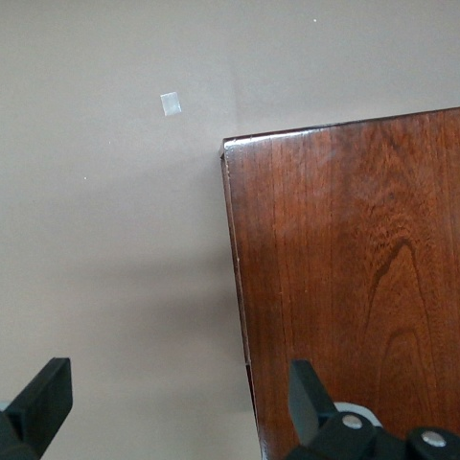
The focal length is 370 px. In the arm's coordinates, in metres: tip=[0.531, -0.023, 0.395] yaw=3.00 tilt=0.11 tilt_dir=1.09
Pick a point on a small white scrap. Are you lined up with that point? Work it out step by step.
Small white scrap: pixel (171, 103)
Going straight down, the gripper lands at: (202, 225)
Offset right in the image: about -0.041 m
Offset up in the image: about 0.177 m
Image right, in the arm's axes = (cos(yaw), sin(yaw)) = (cos(3.00), sin(3.00)) = (-0.990, 0.141)
Image up, in the arm's axes = (-sin(yaw), cos(yaw)) = (-0.141, -0.990)
Move = offset right * image right + offset up * image up = -0.041 * (-0.990, 0.141) + 0.177 * (-0.141, -0.990) = (0.016, -0.181) m
Target = tip + move = (0.531, -0.023) + (0.016, -0.181) = (0.547, -0.204) m
Distance to move = sqrt(0.016^2 + (-0.181)^2) = 0.182 m
Lined up (within 0.02 m)? 0.182 >= 0.02, so no
